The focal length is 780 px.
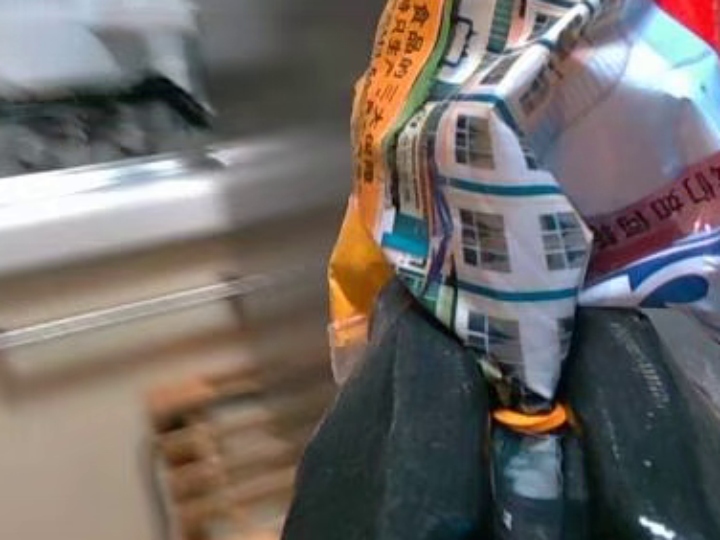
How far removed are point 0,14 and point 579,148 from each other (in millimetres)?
885

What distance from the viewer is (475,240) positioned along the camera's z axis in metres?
0.069

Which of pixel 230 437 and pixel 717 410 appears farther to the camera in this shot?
pixel 230 437

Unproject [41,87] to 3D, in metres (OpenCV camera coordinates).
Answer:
(-0.336, -0.195, 0.847)

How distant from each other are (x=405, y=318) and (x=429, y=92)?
22 mm

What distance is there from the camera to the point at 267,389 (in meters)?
0.620

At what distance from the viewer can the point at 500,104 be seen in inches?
2.64

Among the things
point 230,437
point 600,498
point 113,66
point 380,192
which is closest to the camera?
point 600,498

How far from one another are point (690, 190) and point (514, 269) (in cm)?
1.9

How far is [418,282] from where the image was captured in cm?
7.4

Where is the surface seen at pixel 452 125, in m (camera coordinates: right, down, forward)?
(0.008, -0.013, 0.069)

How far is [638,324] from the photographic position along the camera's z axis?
0.235 ft

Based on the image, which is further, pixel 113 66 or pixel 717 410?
pixel 113 66

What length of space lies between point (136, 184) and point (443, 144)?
22.93 inches

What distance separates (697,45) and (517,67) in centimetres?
1.8

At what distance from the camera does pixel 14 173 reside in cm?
64.4

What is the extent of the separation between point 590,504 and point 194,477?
54.7 cm

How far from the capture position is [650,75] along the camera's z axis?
2.64 inches

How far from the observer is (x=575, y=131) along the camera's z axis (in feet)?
0.227

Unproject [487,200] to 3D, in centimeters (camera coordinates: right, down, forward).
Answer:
(1.1, -0.6, 6.8)

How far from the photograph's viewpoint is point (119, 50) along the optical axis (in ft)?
2.814

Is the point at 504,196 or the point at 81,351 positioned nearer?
the point at 504,196

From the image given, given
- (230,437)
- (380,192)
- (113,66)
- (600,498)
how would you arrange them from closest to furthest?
(600,498), (380,192), (230,437), (113,66)
